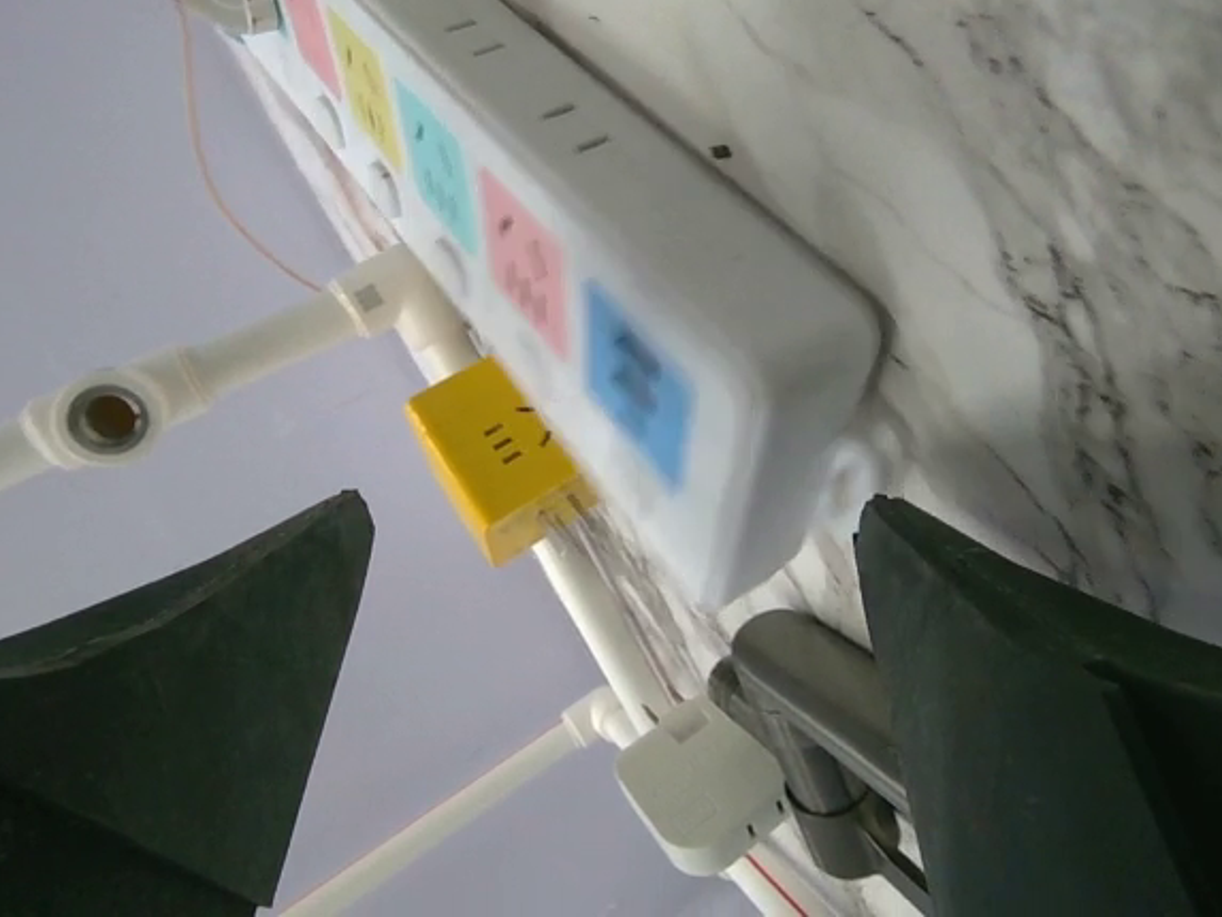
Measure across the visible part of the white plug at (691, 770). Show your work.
True span ≈ 5.4 cm
Edge pixels: (656, 727), (752, 847)
Span in the image = √((752 − 656)² + (847 − 727)²) = 154 px
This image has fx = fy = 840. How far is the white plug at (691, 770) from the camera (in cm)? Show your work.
Depth = focal length × true span / span in the image = 840 × 5.4 / 154 = 29.5 cm
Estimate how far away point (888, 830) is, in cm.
24.6
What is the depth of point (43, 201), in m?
0.64
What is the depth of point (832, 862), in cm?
25.1
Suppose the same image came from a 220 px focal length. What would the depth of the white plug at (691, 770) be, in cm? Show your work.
Depth = focal length × true span / span in the image = 220 × 5.4 / 154 = 7.7 cm
